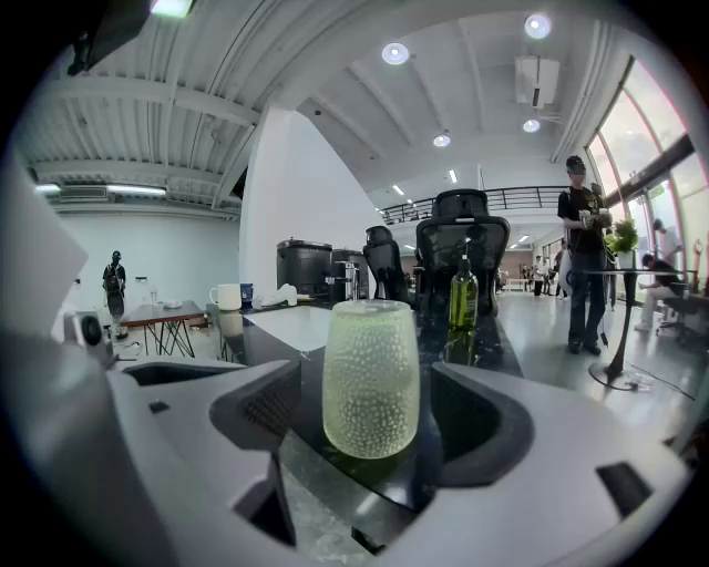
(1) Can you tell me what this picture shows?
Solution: A wide-angle view from a gripper reaching around a bumpy, pale green cup on a dark, shiny table, with black office chairs and a few people in a large, bright white room behind it.
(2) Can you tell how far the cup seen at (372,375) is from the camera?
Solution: Close to 0.081 m.
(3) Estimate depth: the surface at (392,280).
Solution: Looks like 1.472 m.
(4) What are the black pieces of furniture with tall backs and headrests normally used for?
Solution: Sitting on
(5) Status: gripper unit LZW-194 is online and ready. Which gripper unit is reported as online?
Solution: The gripper unit reported as online is LZW-194.
